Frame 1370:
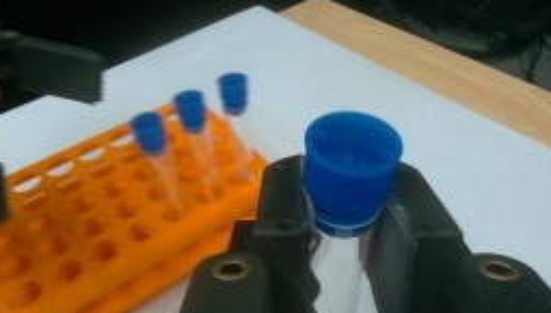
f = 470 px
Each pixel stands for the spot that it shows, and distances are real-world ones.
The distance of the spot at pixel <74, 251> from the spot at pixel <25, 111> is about 263 mm.
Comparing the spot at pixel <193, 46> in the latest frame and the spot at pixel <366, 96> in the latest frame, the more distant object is the spot at pixel <193, 46> in the latest frame.
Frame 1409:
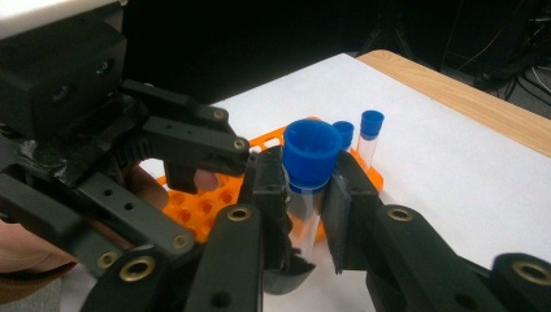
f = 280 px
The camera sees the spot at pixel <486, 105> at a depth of 410 mm.
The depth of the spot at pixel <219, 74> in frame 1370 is 484 mm.
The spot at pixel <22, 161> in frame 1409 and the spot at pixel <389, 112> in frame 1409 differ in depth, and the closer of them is the spot at pixel <22, 161> in frame 1409.
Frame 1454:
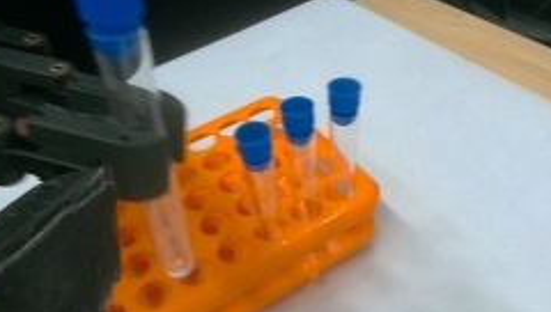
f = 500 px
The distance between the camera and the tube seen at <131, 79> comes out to 142 mm.
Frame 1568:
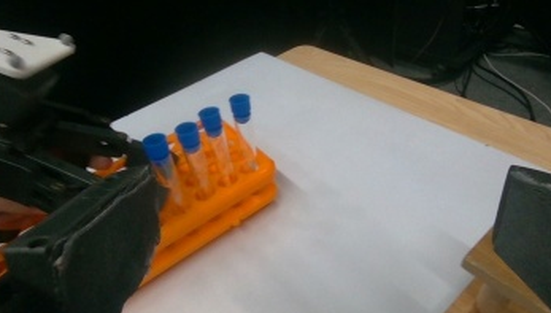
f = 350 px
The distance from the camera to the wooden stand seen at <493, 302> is 186 mm.
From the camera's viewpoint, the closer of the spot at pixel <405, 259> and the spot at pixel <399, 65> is the spot at pixel <405, 259>.
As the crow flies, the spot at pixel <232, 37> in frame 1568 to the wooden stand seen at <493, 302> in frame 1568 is 1266 mm.
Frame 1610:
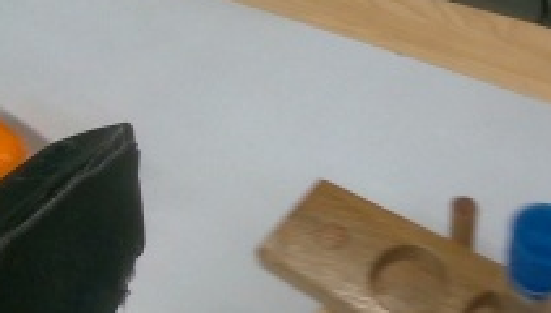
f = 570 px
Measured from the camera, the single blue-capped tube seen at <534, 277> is 121 mm away.
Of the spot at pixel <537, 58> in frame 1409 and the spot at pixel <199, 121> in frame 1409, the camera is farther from the spot at pixel <537, 58> in frame 1409.
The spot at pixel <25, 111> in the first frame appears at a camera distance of 470 mm.
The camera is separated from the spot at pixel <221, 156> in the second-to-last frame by 282 mm.
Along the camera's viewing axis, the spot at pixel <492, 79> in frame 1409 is 1396 mm out.
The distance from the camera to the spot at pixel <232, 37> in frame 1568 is 1302 mm.
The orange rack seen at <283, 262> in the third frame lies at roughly 261 mm from the camera.
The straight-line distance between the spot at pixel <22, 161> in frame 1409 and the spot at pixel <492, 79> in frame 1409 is 1791 mm.
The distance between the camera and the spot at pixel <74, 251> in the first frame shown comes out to 265 mm.
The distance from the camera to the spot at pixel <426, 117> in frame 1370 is 397 mm.
